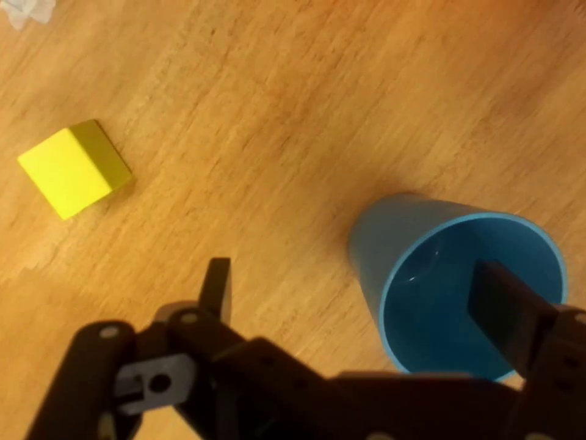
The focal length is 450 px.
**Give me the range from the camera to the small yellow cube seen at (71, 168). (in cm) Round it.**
20 cm

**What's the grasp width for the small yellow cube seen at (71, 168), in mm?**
41 mm

